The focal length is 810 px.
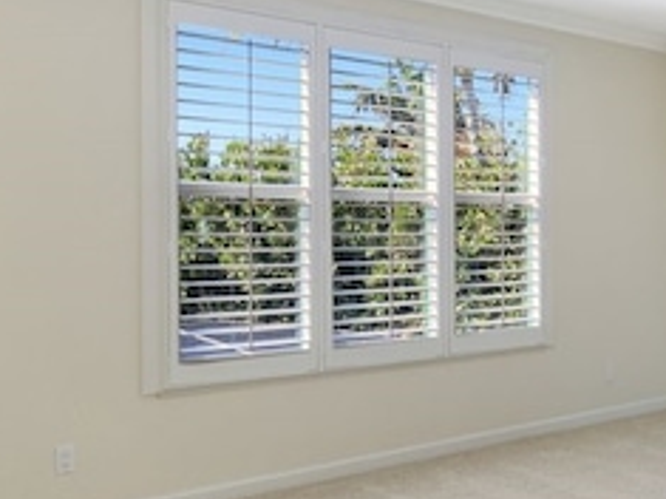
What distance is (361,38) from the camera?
447cm

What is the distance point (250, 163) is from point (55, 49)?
3.00ft

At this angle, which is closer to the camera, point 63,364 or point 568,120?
point 63,364

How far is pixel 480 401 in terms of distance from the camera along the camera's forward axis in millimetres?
4824

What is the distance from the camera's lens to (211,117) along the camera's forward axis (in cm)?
414

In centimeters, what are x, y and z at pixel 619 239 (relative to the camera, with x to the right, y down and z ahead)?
(197, -7, 533)

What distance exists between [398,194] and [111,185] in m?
1.42

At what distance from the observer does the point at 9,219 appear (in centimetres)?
379

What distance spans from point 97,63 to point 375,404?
2.13m

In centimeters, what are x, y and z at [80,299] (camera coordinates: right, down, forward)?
(-101, 22, 391)

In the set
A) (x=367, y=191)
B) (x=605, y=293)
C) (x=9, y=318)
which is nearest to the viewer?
(x=9, y=318)

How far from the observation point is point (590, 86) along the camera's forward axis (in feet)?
17.1

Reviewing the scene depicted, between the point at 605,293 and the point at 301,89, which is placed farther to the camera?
the point at 605,293

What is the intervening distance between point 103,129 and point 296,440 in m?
1.74

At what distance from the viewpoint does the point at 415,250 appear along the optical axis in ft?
15.2

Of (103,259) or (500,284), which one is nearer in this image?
(103,259)

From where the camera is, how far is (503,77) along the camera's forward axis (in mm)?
4911

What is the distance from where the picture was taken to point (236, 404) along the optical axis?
421 centimetres

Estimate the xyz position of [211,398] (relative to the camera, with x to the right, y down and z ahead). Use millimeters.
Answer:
(-525, 711, 4162)

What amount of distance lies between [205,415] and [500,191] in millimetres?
2102

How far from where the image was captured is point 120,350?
398 cm

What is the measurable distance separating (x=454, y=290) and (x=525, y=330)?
59 cm

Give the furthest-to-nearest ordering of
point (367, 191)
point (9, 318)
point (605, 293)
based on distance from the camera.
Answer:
point (605, 293) → point (367, 191) → point (9, 318)
